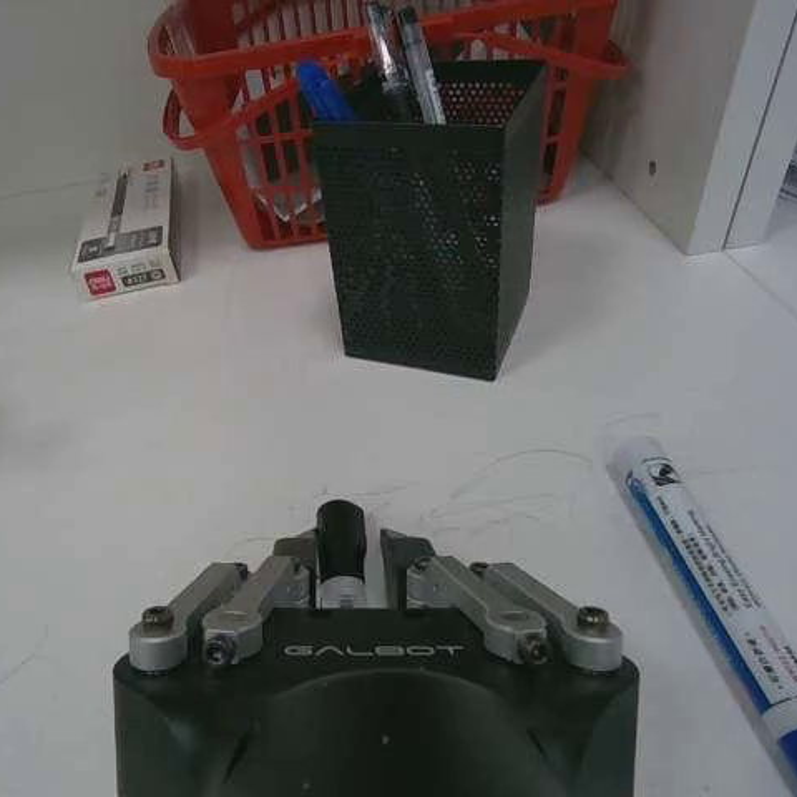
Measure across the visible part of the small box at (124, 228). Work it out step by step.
Actual size ~ 5.7 cm
Opposite edges: (82, 231), (175, 225)
Size in the image = sqrt((175 - 82)**2 + (231 - 225)**2) = 93 px
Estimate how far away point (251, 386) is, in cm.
29.0
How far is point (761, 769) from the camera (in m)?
0.158
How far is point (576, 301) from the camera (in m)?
0.303
